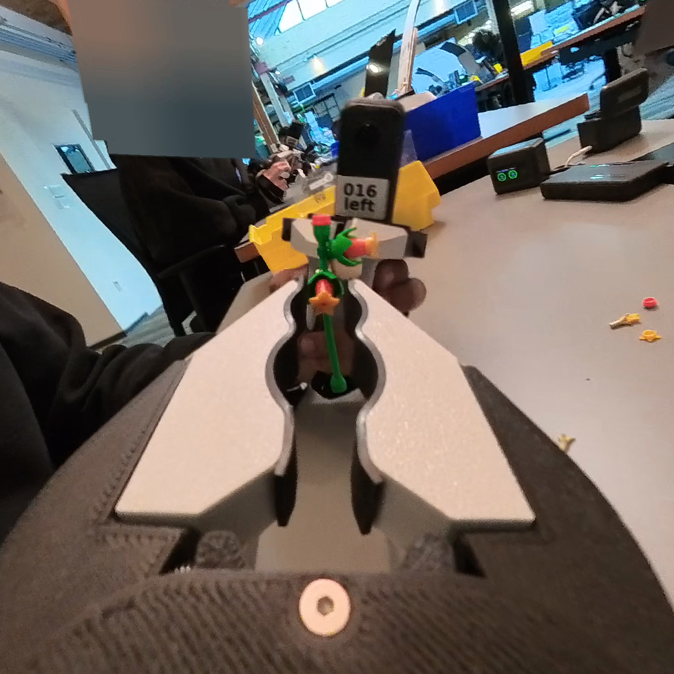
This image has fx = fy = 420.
**Quick one: pixel 378,219 nearer the lens than pixel 187,363?**
no

**Quick one: pixel 466,357 nearer the lens than pixel 632,524?**
no

**Quick one: pixel 207,173 nearer the lens than pixel 441,314?**
no

